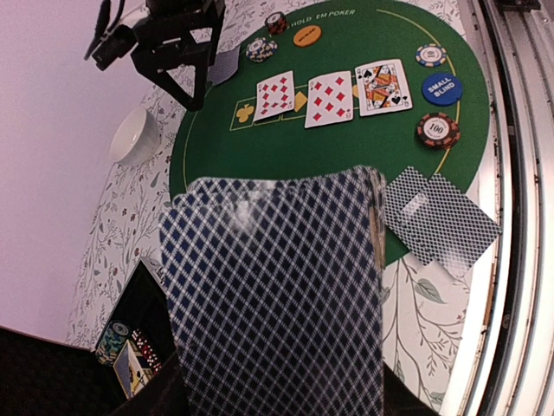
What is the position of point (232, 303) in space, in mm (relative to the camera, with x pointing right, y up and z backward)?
(-10, -23, -67)

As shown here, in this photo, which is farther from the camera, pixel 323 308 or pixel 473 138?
pixel 473 138

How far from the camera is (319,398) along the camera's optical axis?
0.063 meters

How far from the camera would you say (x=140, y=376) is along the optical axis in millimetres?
326

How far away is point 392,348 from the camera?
0.226 meters

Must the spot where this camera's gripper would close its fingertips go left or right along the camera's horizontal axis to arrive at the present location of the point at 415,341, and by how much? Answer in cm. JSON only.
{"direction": "right", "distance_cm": 12.2}

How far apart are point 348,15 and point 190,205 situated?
0.466 meters

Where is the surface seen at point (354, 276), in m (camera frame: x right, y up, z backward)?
(0.019, -0.017, -0.066)

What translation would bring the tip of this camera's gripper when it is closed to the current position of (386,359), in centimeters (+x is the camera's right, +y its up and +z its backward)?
(9.9, -8.6, -13.2)

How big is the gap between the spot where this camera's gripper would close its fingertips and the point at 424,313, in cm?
18.9

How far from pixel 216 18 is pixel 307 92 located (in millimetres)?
167

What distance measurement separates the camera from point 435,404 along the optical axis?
0.187 meters

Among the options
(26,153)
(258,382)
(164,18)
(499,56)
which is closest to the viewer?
(258,382)

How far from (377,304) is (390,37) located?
0.393 meters

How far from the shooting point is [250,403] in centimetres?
6.4

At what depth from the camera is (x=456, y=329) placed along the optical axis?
0.203m

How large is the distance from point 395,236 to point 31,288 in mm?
681

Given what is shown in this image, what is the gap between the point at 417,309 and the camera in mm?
227

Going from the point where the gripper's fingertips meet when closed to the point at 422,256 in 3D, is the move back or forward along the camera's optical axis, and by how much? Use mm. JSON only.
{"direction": "forward", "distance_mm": 139}

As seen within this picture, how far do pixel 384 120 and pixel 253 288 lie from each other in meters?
0.293

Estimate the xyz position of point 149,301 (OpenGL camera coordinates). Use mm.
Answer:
(-179, -138, -380)

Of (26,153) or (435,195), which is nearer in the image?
(435,195)

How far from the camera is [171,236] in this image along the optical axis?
0.223 feet

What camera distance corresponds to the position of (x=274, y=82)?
41.7 centimetres

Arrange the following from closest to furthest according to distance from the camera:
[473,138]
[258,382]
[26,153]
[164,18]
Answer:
[258,382]
[164,18]
[473,138]
[26,153]

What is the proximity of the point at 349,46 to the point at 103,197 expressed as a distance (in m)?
0.585

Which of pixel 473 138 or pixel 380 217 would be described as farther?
pixel 473 138
